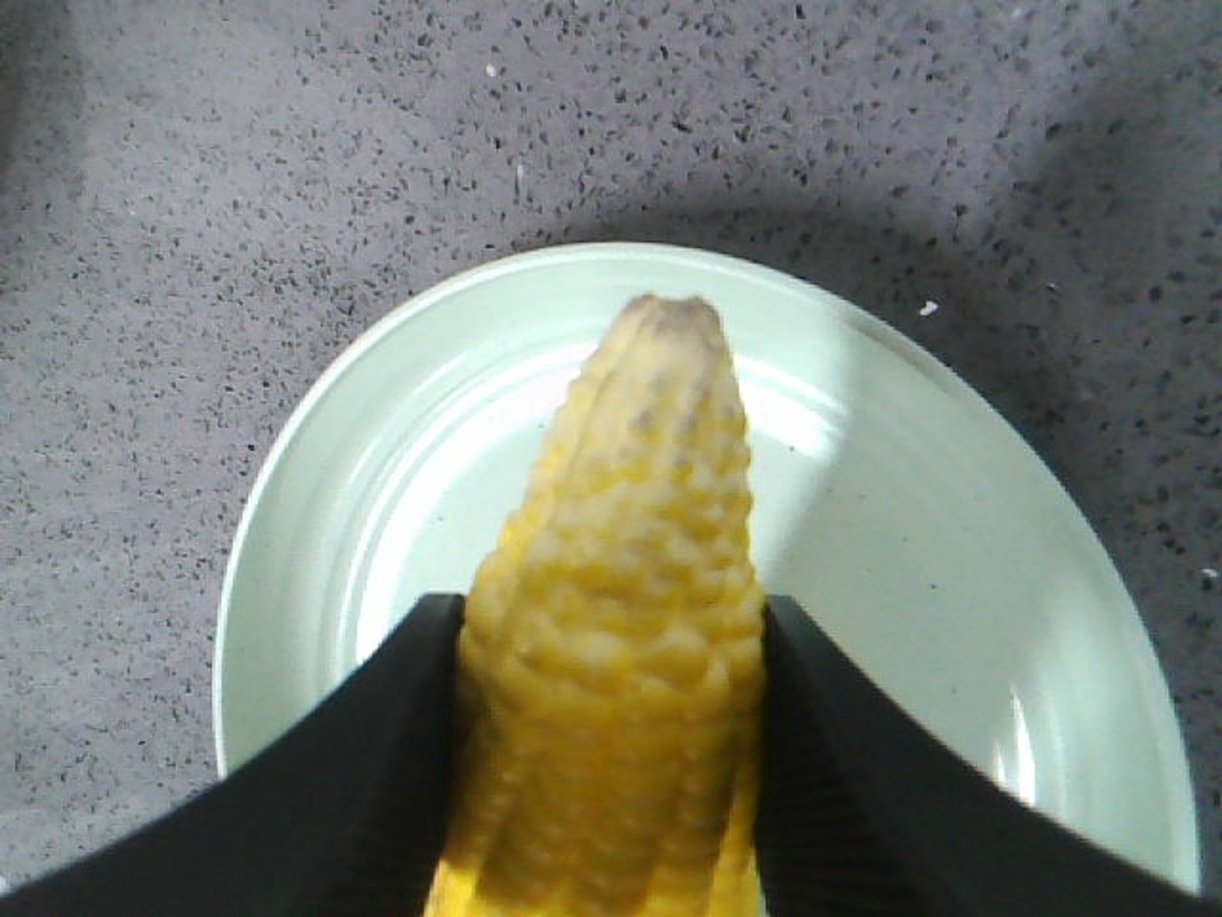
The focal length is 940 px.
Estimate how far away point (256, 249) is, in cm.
25.8
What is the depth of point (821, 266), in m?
0.185
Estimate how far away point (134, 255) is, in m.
0.281
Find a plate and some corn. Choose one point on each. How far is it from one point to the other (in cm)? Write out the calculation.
Plate: pixel (909, 520), depth ≈ 16.6 cm
Corn: pixel (613, 650), depth ≈ 10.0 cm
Offset across the image ≈ 5.3 cm
Depth offset = 16.6 - 10.0 = 6.6 cm
Distance = sqrt(offset across the image^2 + depth offset^2) = sqrt(5.3^2 + 6.6^2) = 8.5 cm
